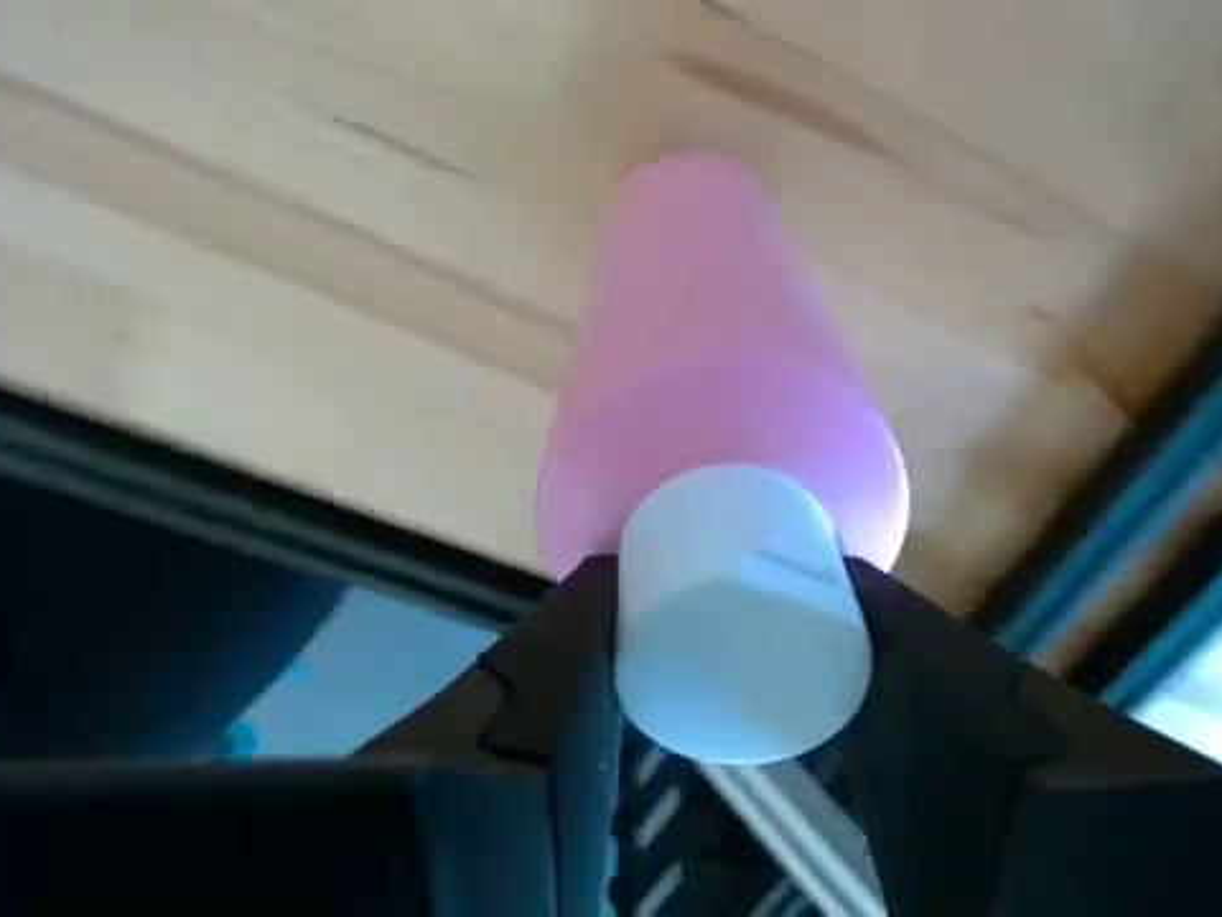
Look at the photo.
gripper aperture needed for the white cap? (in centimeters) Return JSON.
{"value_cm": 2.4}
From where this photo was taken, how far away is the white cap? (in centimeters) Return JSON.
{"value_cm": 8.1}
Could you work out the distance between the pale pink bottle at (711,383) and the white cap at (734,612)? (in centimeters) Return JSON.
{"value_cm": 3.4}
